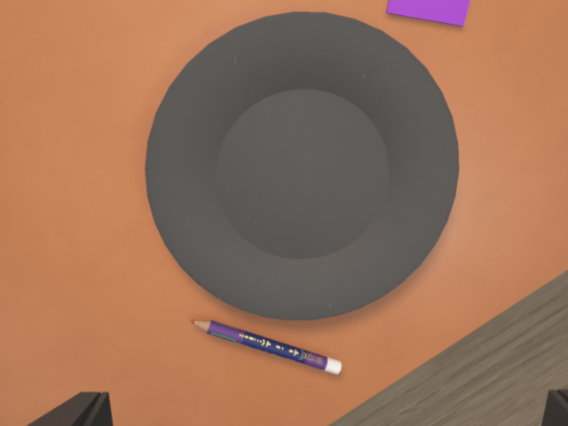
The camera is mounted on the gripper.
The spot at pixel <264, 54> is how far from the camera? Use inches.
11.4 in
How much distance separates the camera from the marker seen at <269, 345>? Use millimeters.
362 mm
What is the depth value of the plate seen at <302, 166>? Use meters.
0.323 m
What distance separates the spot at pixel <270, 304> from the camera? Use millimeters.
346 mm
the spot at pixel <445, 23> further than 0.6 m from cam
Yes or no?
no
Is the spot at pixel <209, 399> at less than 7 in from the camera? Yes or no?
no
